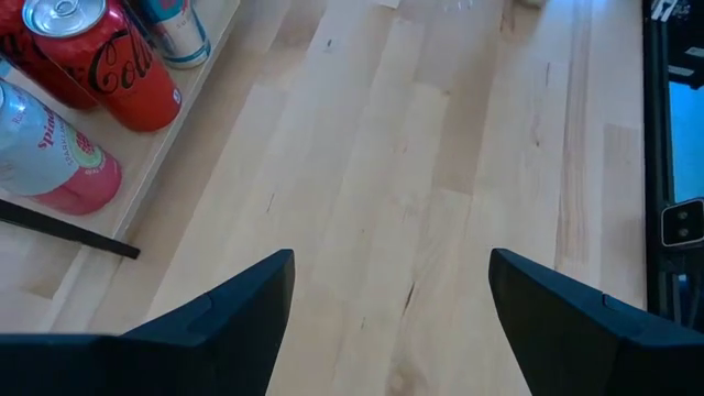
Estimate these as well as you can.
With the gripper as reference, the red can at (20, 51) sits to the left.
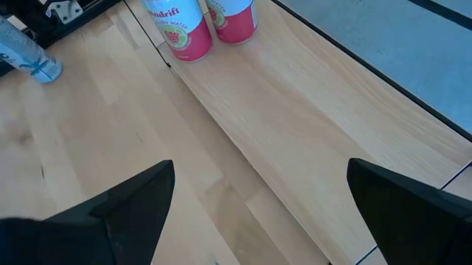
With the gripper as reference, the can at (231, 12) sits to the left.
